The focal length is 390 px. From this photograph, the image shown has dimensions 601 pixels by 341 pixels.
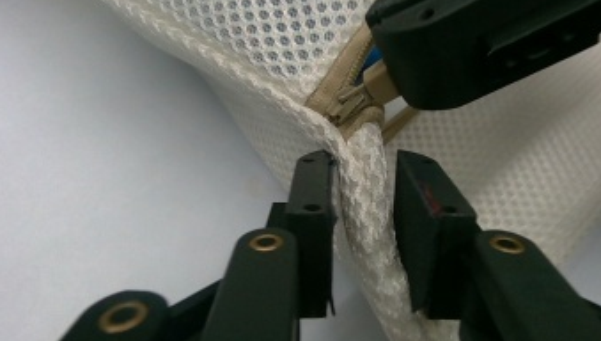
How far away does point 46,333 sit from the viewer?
0.413 feet

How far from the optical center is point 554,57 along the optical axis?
0.220 ft

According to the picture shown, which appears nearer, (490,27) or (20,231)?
(490,27)

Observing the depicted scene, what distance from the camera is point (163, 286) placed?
133 millimetres

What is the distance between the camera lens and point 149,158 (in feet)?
0.537

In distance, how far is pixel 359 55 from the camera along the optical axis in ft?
0.370

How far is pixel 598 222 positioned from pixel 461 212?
0.114 metres

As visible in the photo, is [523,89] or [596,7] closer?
[596,7]

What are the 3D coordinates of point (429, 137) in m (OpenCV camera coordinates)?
(0.053, -0.013, 0.154)

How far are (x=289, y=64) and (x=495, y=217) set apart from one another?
92mm

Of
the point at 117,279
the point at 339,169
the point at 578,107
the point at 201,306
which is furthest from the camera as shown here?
the point at 578,107

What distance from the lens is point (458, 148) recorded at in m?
0.154

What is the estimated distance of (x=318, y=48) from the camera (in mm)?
118

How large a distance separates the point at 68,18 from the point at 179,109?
0.332ft

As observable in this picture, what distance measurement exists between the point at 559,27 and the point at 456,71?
18 millimetres

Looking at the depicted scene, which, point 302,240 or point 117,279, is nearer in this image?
point 302,240

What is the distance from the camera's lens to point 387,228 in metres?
0.088

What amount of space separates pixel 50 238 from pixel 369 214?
4.76 inches

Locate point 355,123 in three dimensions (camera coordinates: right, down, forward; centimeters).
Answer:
(1.4, -1.2, 9.8)

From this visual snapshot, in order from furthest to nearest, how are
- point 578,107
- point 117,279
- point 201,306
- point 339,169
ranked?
point 578,107, point 117,279, point 339,169, point 201,306

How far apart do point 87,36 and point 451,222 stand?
8.51 inches

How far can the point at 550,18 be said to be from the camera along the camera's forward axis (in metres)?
0.063

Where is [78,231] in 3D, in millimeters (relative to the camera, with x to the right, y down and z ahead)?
(-81, 22, 146)
